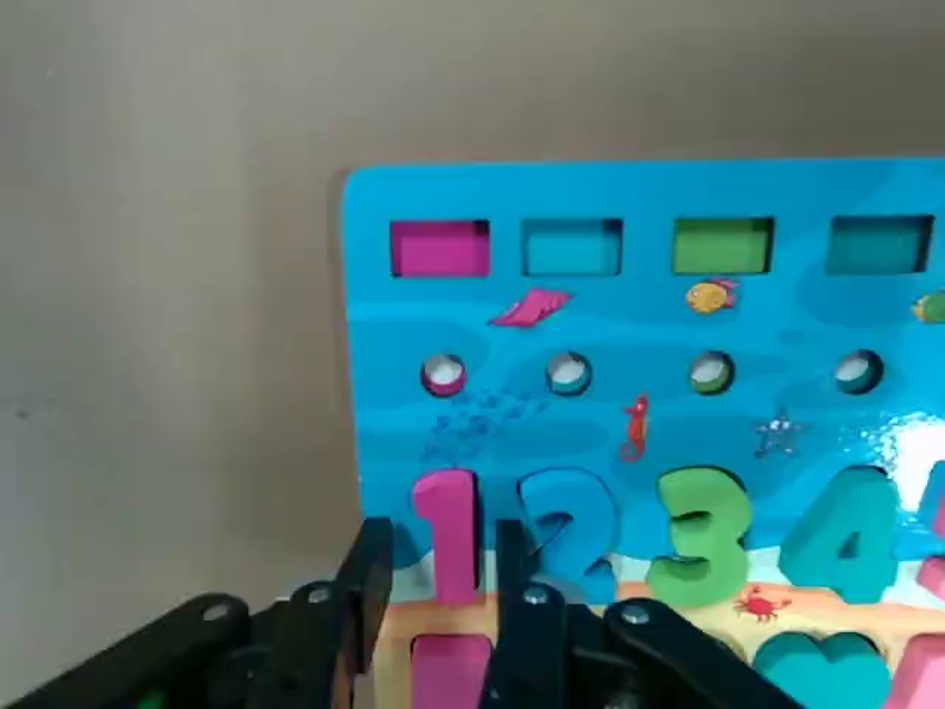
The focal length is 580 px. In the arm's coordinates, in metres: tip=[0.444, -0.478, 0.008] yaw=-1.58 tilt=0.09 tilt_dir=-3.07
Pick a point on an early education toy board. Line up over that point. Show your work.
Early education toy board: at (665, 192)
Spot straight below the gripper: (446, 531)
Gap right in the image: about 0.058 m
Gap up in the image: about 0.095 m
Image right, in the arm's axes = (cos(yaw), sin(yaw)) = (cos(-1.58), sin(-1.58)) = (-0.009, -1.000)
Image up, in the arm's axes = (-sin(yaw), cos(yaw)) = (1.000, -0.009)
Move = gap right * image right + gap up * image up = 0.058 * (-0.009, -1.000) + 0.095 * (1.000, -0.009) = (0.094, -0.059) m
Target = tip + move = (0.444, -0.478) + (0.094, -0.059) = (0.538, -0.537) m
Distance to move = sqrt(0.094^2 + (-0.059)^2) = 0.111 m
Lined up before the move (within 0.02 m)? 0.111 >= 0.02, so no
